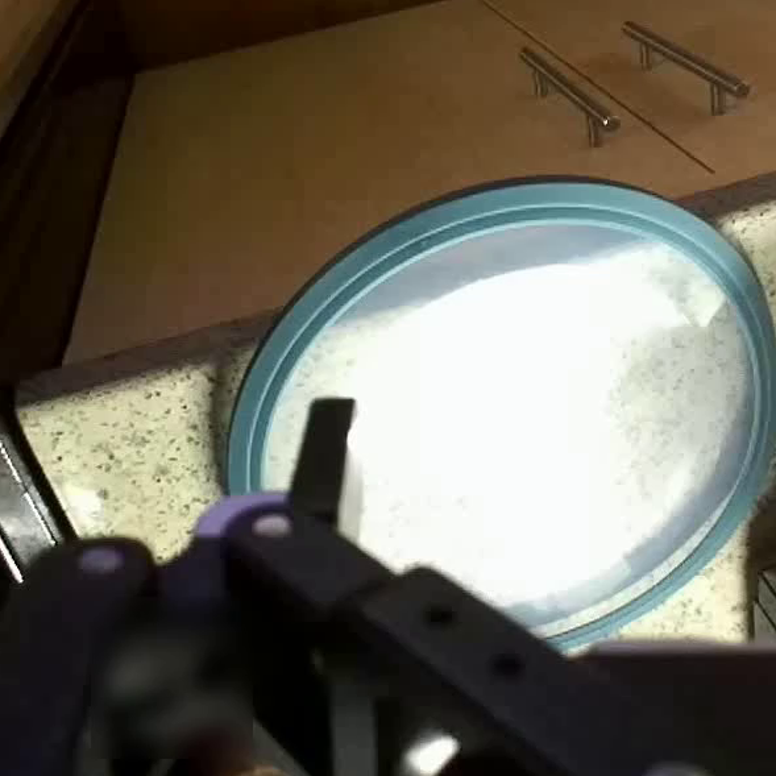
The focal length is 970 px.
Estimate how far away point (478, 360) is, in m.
0.480
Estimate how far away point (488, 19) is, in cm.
106.6
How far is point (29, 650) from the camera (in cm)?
9.2
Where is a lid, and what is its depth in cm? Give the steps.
Location: (538, 328)
Edge pixels: (310, 283), (759, 490)
Apparent size = √((759 − 310)² + (490 − 283)²) = 494 px
True size ≈ 25.6 cm
Distance = focal length × true size ÷ apparent size = 970 × 25.6 ÷ 494 = 50.3 cm
